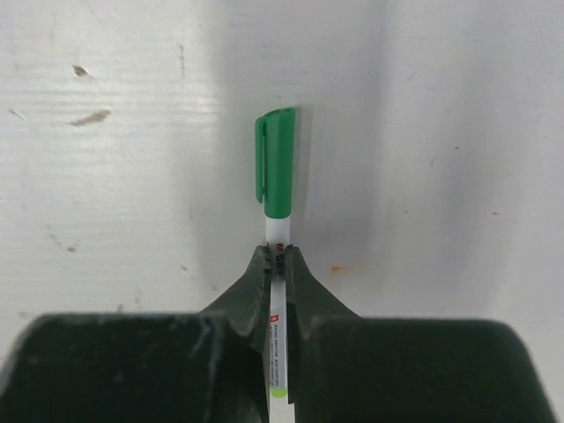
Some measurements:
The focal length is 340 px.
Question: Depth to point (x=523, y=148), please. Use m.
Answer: Approximately 0.144 meters.

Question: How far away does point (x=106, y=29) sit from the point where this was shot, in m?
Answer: The camera is 0.116 meters from point (x=106, y=29).

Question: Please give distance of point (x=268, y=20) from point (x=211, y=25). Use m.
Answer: Approximately 0.020 meters.

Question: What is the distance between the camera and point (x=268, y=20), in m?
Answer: Somewhere near 0.119 meters.

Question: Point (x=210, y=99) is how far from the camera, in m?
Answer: I'd say 0.127 meters.

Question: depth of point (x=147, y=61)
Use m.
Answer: The depth is 0.121 meters.

